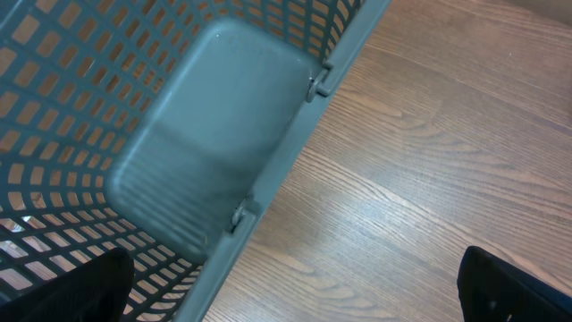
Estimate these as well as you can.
the basket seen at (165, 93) separation from fingertips: 448 mm
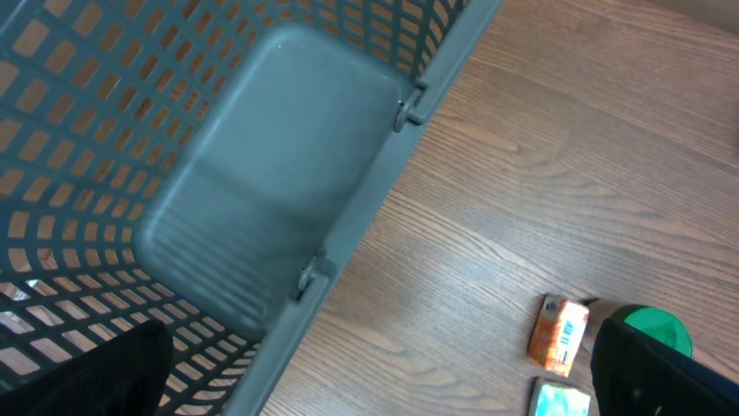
the green round cap separation from fingertips: 372 mm
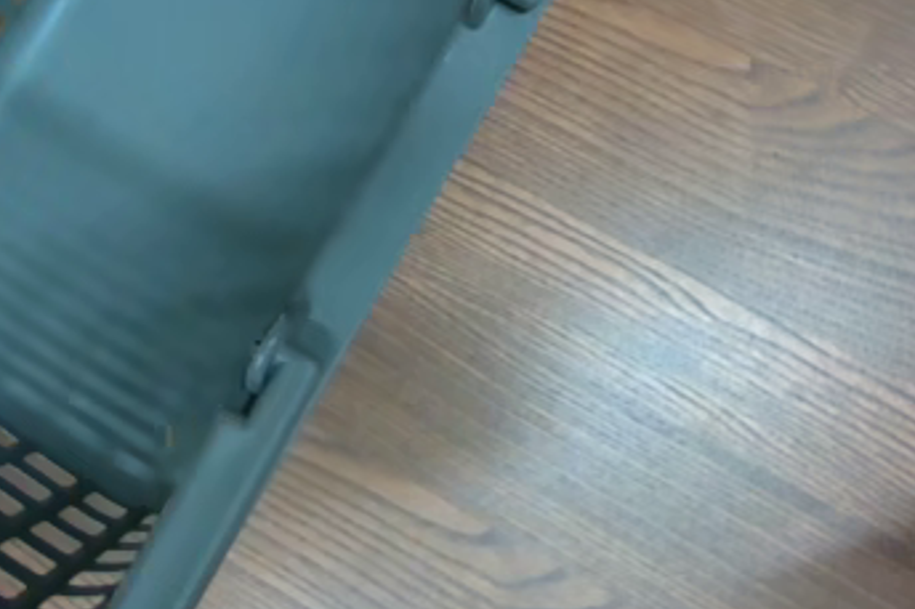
the basket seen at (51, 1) separation from fingertips: 448 mm
